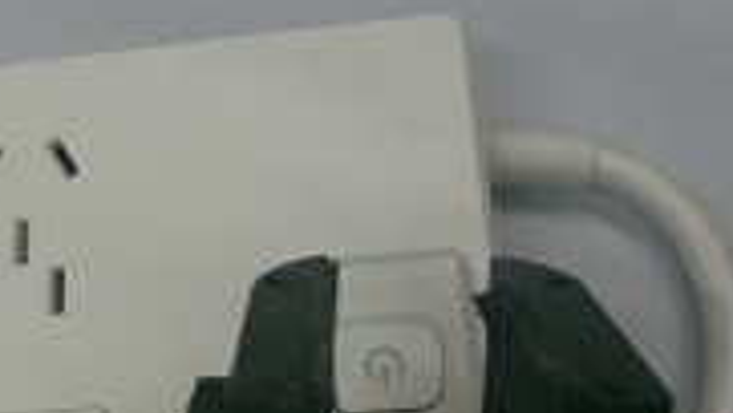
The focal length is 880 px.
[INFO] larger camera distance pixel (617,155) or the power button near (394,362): pixel (617,155)
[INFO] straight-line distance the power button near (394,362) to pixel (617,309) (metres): 0.048
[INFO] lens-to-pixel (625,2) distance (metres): 0.174
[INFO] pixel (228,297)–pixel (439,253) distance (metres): 0.033
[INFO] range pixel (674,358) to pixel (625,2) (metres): 0.069
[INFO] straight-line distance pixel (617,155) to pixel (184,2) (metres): 0.092
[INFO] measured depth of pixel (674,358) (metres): 0.151
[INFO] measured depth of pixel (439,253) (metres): 0.134
